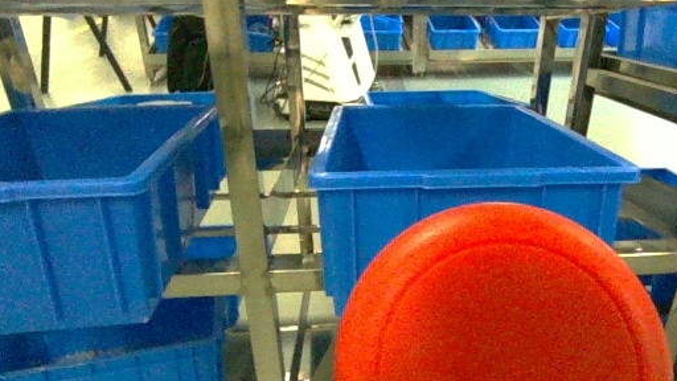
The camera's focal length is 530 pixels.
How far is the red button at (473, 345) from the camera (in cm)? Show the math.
Actual size ≈ 4.2 cm
Edge pixels: (336, 345), (668, 345)
Apparent size = 668 - 336 = 332 px
Distance from the camera = focal length × actual size / apparent size = 530 × 4.2 / 332 = 6.7 cm
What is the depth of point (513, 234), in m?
0.063
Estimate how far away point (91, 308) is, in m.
0.573
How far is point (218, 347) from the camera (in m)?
0.993
